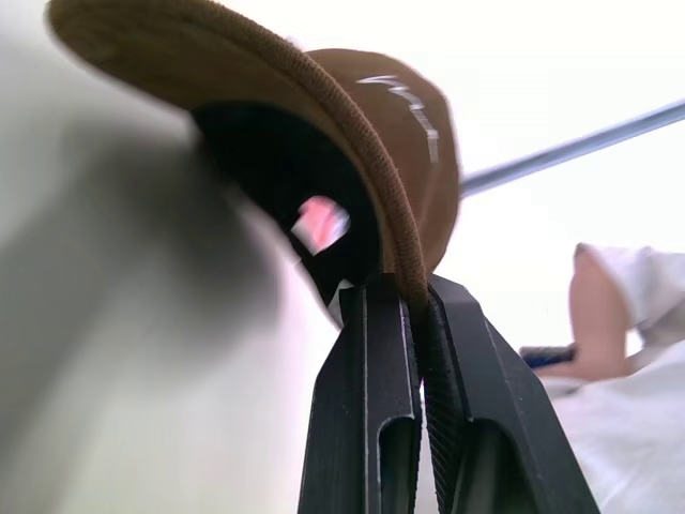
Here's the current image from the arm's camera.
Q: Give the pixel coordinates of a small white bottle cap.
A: The camera can't see the small white bottle cap from here.
